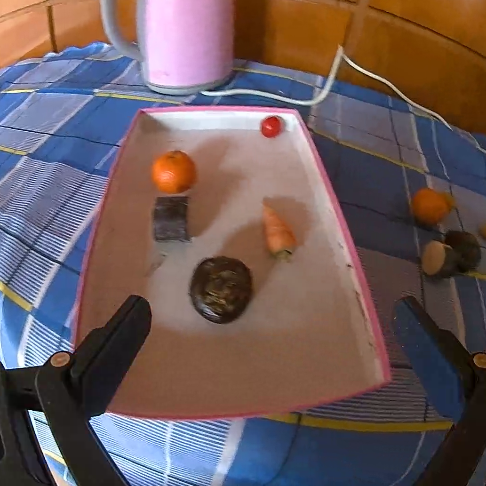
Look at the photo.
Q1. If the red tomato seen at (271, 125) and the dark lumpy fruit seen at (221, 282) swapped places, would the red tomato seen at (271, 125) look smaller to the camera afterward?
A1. No.

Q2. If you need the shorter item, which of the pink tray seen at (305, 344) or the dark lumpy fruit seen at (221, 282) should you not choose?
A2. The pink tray.

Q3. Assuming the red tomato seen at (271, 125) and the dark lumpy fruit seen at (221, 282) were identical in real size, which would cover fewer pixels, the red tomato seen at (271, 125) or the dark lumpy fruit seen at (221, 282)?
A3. The red tomato.

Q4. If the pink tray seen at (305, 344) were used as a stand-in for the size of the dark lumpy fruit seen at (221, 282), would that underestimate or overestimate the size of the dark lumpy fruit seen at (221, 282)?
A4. Overestimate.

